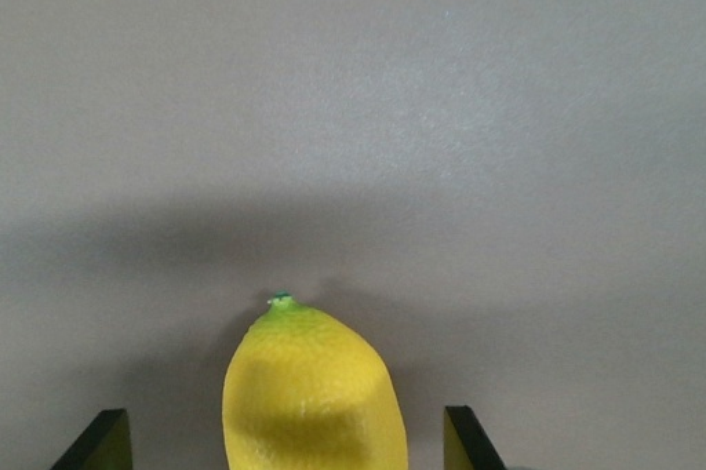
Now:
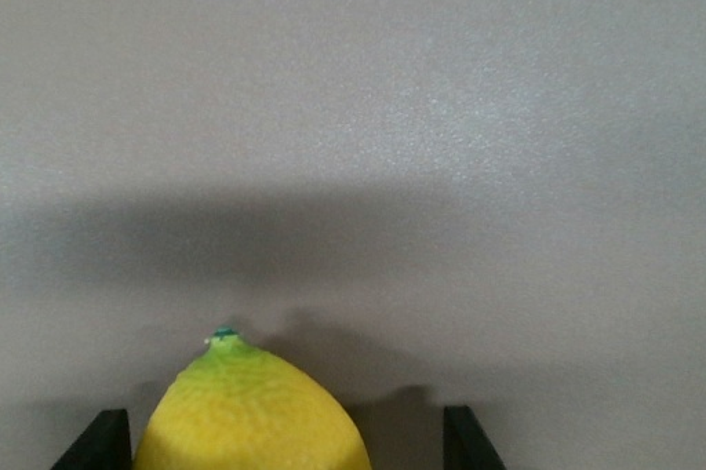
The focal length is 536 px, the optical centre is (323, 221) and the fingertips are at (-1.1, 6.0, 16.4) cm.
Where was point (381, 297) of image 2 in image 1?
[392, 266]
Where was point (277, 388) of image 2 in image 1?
[326, 330]
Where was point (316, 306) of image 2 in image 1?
[343, 276]
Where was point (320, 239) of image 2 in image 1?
[340, 226]
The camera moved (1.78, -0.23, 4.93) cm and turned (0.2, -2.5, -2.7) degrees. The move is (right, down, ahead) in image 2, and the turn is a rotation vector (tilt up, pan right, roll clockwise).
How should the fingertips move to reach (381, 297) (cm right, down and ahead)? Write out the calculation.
In image 1: (392, 266)
Lens distortion: small
Without the rotation = (392, 266) rotated by (-0.2, 2.5, 2.7) degrees = (414, 272)
Parallax in x = 414 − 381 = 33 px
Pixels from centre = 414 − 323 = 91 px
Depth = (focal length × move right − pixels from centre × move ahead) ÷ parallax = (536 × 1.78 − 91 × 4.93) ÷ 33 = (954.08 − 448.63) ÷ 33 = 505.45 ÷ 33 = 15.3 cm
Right of the camera = (x − centre x) × depth ÷ focal length = (381 − 323) × 15.3 ÷ 536 = 1.7 cm
Down from the camera = (y − centre y) × depth ÷ focal length = (297 − 221) × 15.3 ÷ 536 = 2.2 cm
From the fingertips = (right, down, depth) − fingertips = (1.7, 2.2, 15.3) − (-1.1, 6.0, 16.4) = (2.8, -3.8, -1.1) cm
Between the fingers? no
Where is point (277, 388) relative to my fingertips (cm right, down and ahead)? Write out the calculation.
In image 1: (326, 330)
Lens distortion: small
Without the rotation = (326, 330) rotated by (-0.2, 2.5, 2.7) degrees = (344, 333)
Parallax in x = 344 − 277 = 67 px
Pixels from centre = 344 − 323 = 21 px
Depth = (focal length × move right − pixels from centre × move ahead) ÷ parallax = (536 × 1.78 − 21 × 4.93) ÷ 67 = (954.08 − 103.53) ÷ 67 = 850.55 ÷ 67 = 12.7 cm
Right of the camera = (x − centre x) × depth ÷ focal length = (277 − 323) × 12.7 ÷ 536 = -1.1 cm
Down from the camera = (y − centre y) × depth ÷ focal length = (388 − 221) × 12.7 ÷ 536 = 4.0 cm
From the fingertips = (right, down, depth) − fingertips = (-1.1, 4.0, 12.7) − (-1.1, 6.0, 16.4) = (0.0, -2.0, -3.7) cm
Between the fingers? no
